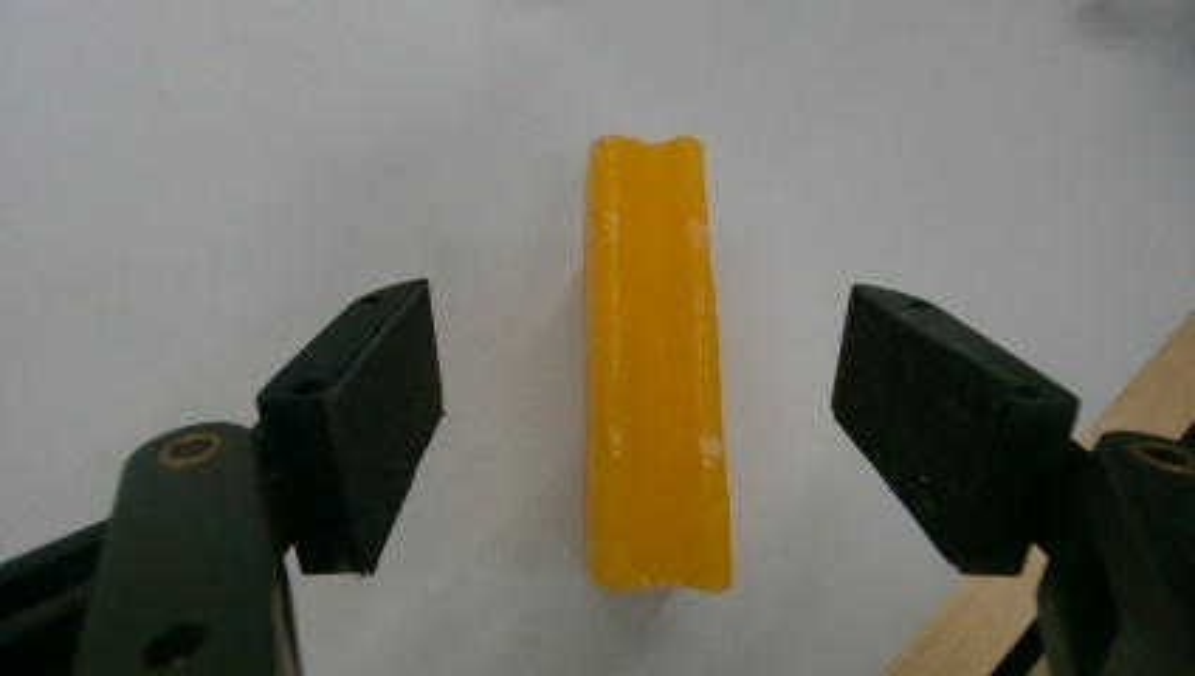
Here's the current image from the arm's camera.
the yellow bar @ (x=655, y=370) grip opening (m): 0.03
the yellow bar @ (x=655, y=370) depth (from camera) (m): 0.13
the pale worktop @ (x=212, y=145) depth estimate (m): 0.22
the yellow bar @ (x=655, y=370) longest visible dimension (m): 0.10
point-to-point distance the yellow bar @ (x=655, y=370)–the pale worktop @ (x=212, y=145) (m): 0.19
